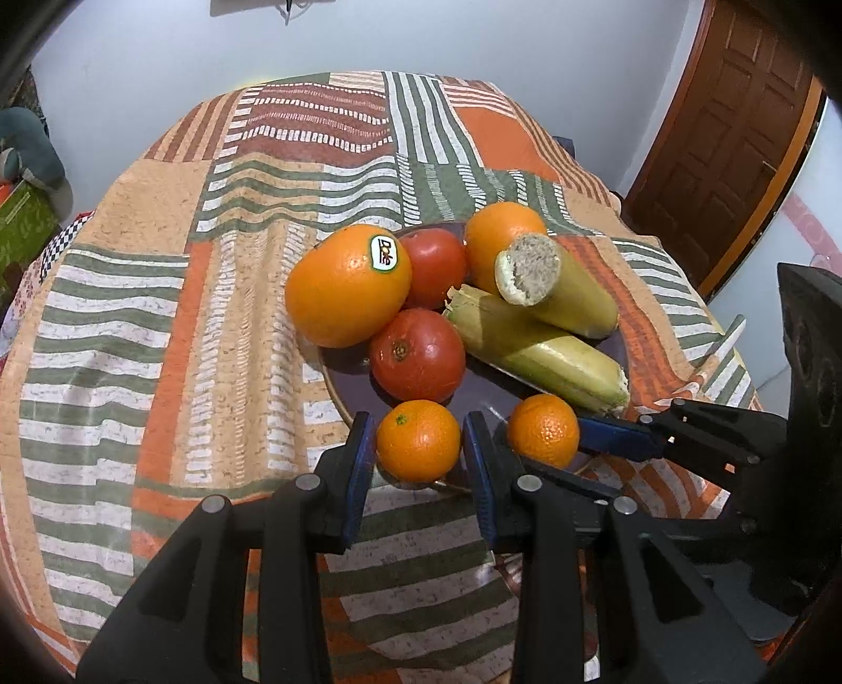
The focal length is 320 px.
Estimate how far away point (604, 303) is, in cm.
16.5
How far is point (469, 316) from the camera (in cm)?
16.7
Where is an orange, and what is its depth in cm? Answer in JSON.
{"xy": [349, 285], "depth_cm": 12.7}
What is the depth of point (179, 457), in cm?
12.8
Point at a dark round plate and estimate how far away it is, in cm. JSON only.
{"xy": [487, 390], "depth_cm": 17.6}
